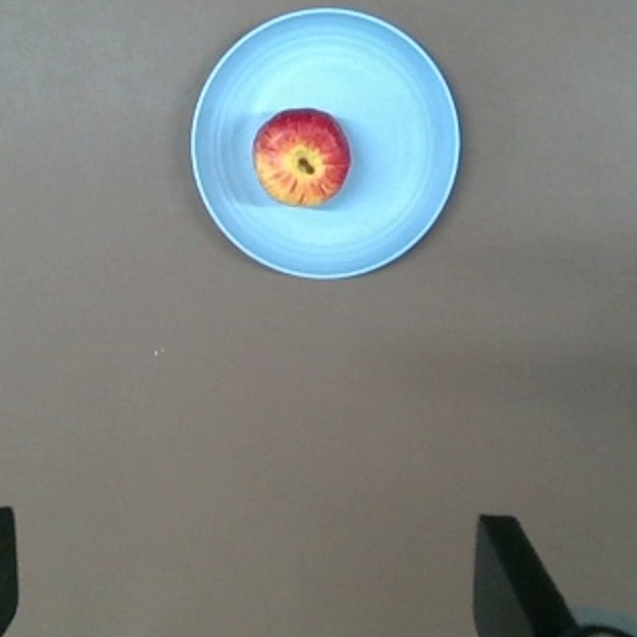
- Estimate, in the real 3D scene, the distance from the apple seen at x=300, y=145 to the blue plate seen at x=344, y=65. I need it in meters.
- 0.089 m.
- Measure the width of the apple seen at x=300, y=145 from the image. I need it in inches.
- 2.6 in.
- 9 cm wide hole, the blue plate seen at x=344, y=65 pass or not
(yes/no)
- No.
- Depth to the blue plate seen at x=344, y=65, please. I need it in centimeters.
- 58.4 cm.
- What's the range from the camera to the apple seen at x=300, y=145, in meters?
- 0.537 m.
